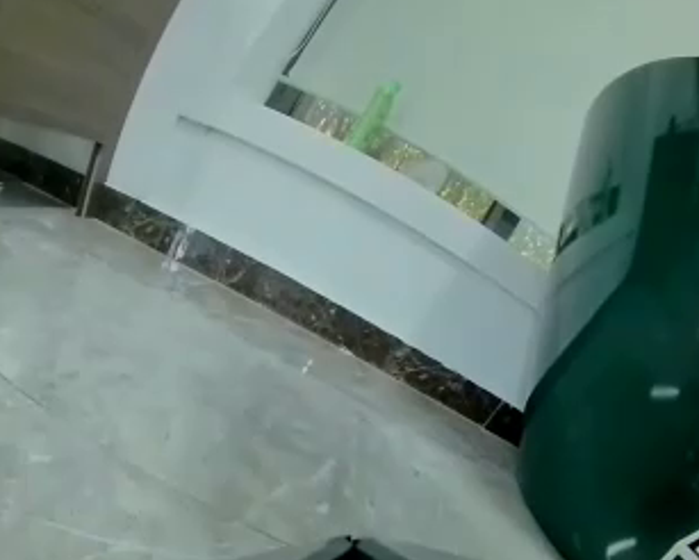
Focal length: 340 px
more remote of the spot at pixel x=483, y=237 and the spot at pixel x=408, y=501:
The spot at pixel x=483, y=237.
range to the spot at pixel x=174, y=324:
53.9cm.
estimated 3D distance, the spot at pixel x=483, y=237 to the spot at pixel x=399, y=144:
37.5cm.
closer one (the spot at pixel x=299, y=48, the spot at pixel x=64, y=458):
The spot at pixel x=64, y=458.
estimated depth of the spot at pixel x=399, y=144:
99.3cm.
viewer distance to the spot at pixel x=508, y=442:
85.2cm.
Distance (the spot at pixel x=299, y=48, the spot at pixel x=408, y=501):
117.1cm.
